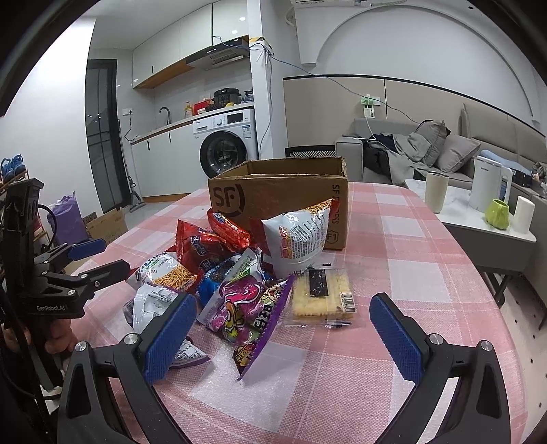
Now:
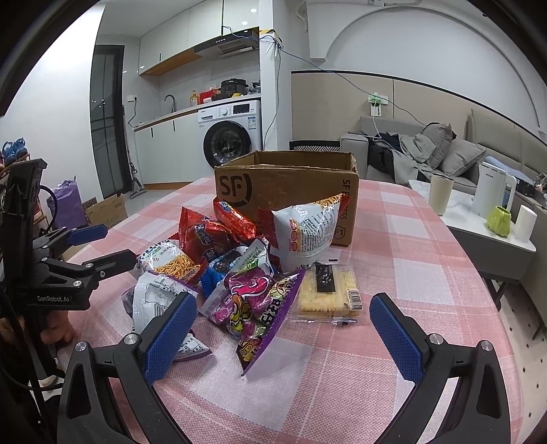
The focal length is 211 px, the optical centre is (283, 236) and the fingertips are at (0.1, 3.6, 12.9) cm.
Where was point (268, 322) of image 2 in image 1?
[261, 328]
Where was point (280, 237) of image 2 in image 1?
[271, 245]
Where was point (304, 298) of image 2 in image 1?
[298, 303]
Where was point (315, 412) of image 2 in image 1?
[310, 413]
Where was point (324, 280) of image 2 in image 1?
[317, 284]
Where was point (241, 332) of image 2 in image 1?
[236, 338]
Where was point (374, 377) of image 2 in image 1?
[369, 378]
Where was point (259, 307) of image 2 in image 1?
[251, 313]
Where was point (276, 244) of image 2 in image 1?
[268, 252]
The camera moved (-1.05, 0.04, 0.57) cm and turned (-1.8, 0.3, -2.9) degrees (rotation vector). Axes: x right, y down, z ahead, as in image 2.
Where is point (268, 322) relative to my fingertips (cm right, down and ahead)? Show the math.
In image 1: (261, 328)
Lens distortion: too large to triangulate
Estimated depth: about 15.8 cm
Right of the camera: about -1.2 cm
Down from the camera: about 6.9 cm
From the fingertips = (right, down, depth) - fingertips = (-1.2, 6.9, 15.8) - (0.1, 3.6, 12.9) = (-1.3, 3.3, 2.9) cm
Between the fingers? no
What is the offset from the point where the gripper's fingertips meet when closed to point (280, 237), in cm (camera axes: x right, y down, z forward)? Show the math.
In image 1: (271, 245)
Lens distortion: small
With the camera's turn undone = (271, 245) rotated by (1.8, -0.3, 2.9) degrees = (270, 238)
Disparity in x = 270 - 280 = -10 px
Pixels from centre = 270 - 283 = -13 px
Depth = (focal length * move right - pixels from centre * move ahead) / disparity = (211 * (-1.05) - (-13) * 0.57) / (-10) = (-221.55 - (-7.41)) / (-10) = -214.14 / (-10) = 21.4 cm
Right of the camera = (x - centre x) * depth / focal length = (280 - 283) * 21.4 / 211 = -0.3 cm
Down from the camera = (y - centre y) * depth / focal length = (237 - 236) * 21.4 / 211 = 0.1 cm
From the fingertips = (right, down, depth) - fingertips = (-0.3, 0.1, 21.4) - (0.1, 3.6, 12.9) = (-0.4, -3.5, 8.5) cm
Between the fingers? no
